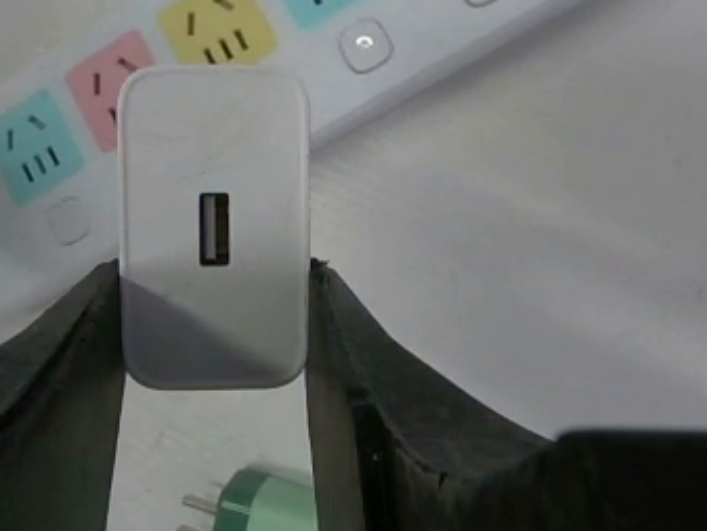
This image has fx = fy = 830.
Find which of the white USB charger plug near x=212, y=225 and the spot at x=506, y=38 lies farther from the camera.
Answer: The spot at x=506, y=38.
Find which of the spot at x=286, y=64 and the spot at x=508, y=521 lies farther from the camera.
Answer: The spot at x=286, y=64.
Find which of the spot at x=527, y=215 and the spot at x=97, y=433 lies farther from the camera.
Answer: The spot at x=527, y=215.
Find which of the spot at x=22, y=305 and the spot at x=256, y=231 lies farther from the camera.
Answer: The spot at x=22, y=305.
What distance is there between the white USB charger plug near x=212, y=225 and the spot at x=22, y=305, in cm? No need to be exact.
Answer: Roughly 20 cm.
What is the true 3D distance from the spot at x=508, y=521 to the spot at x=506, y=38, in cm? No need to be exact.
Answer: Roughly 25 cm.
